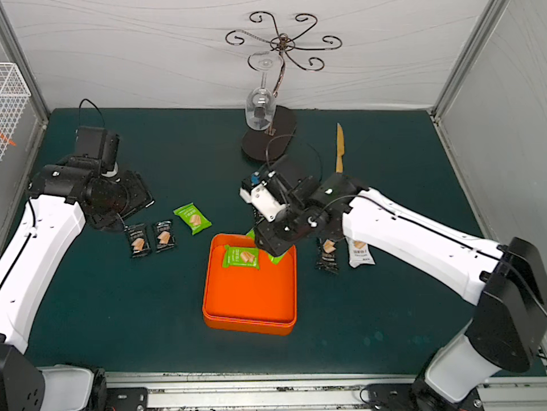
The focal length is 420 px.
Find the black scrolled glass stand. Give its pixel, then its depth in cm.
(268, 145), 116.2 cm
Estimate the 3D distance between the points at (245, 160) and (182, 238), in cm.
28.4
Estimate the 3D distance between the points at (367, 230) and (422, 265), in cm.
7.5
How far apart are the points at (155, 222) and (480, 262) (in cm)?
68.9
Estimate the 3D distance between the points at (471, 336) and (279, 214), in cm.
32.2
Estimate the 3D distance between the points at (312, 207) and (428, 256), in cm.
15.9
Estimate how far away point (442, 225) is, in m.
0.52
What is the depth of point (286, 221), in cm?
69.3
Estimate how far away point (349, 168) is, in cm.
110.7
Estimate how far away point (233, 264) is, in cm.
91.9
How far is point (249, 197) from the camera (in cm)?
76.3
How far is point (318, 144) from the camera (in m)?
1.16
